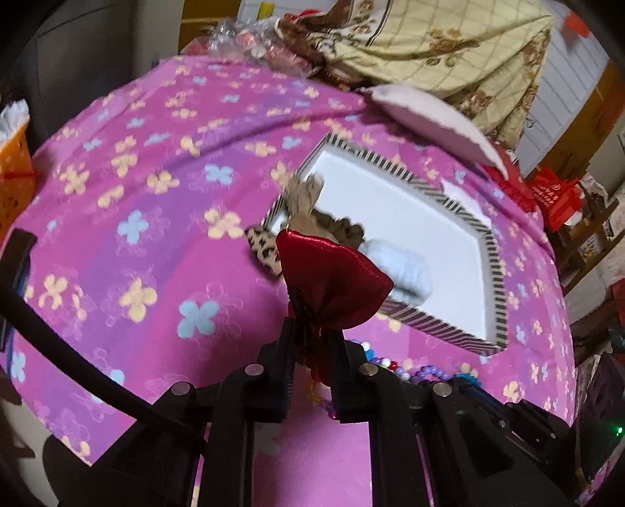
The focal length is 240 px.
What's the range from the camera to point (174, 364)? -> approximately 6.3 in
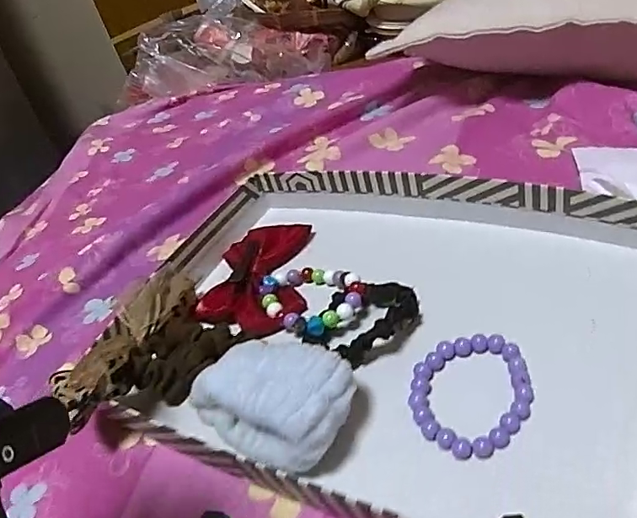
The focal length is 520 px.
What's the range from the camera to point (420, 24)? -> approximately 19.2 in
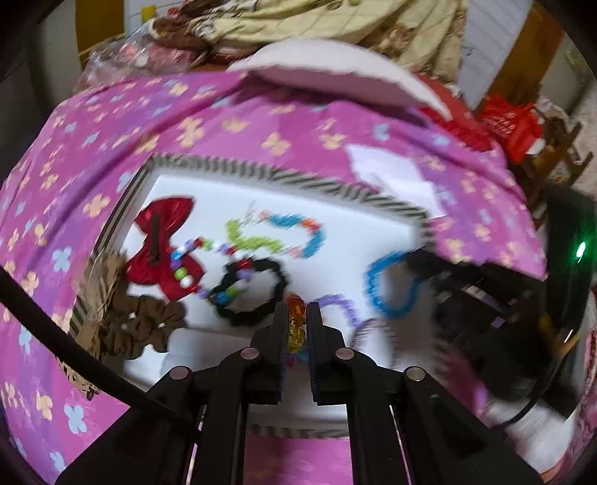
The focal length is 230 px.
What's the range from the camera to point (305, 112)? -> approximately 13.7 in
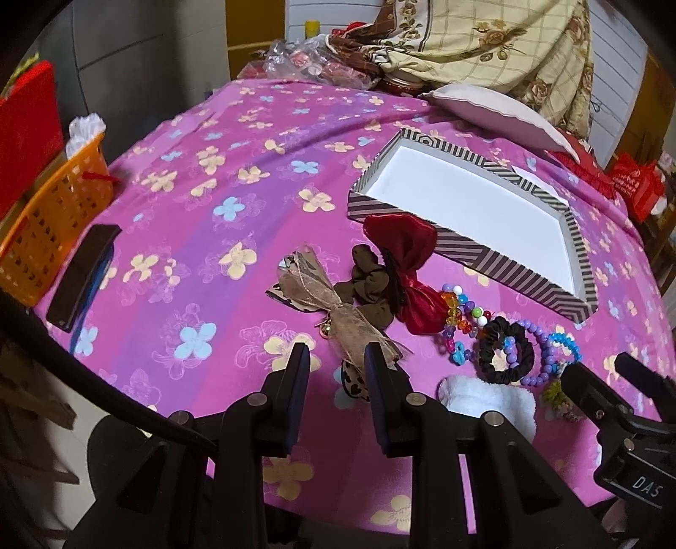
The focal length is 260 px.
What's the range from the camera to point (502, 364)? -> approximately 7.7 in
